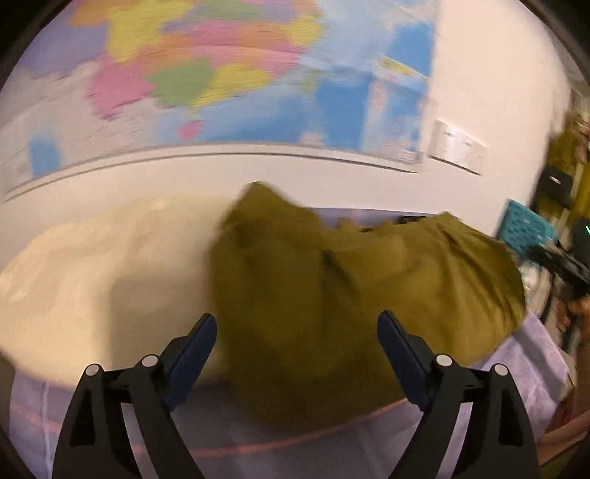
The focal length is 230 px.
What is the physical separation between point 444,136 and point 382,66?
8.14 inches

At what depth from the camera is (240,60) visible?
0.216m

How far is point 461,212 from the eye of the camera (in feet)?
1.641

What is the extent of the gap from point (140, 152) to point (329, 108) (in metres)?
0.289

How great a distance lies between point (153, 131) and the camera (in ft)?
0.794

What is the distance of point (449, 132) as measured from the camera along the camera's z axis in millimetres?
348

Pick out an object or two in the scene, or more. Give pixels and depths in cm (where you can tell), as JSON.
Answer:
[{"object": "coloured wall map", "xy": [221, 74], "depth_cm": 22.3}, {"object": "cream garment", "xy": [92, 265]}, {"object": "lavender cloth", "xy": [258, 442]}, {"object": "crumpled olive-green garment", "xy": [332, 287]}, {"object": "white switch plate", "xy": [457, 146], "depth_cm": 37.1}]

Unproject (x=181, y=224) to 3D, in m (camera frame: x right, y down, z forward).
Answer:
(-0.121, -0.028, 0.219)

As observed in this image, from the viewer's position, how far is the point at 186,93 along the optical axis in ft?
0.738

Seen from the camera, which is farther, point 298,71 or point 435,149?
point 435,149

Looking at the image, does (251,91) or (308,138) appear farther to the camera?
(308,138)

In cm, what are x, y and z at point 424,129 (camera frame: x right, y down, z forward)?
(25.0, -23.4, 33.7)

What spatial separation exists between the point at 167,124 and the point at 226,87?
9.7 cm

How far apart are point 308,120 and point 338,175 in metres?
0.110

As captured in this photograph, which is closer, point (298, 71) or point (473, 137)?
point (298, 71)

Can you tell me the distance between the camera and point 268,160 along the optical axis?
320 mm

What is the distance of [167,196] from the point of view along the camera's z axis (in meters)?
0.307

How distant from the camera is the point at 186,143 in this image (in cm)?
27.0
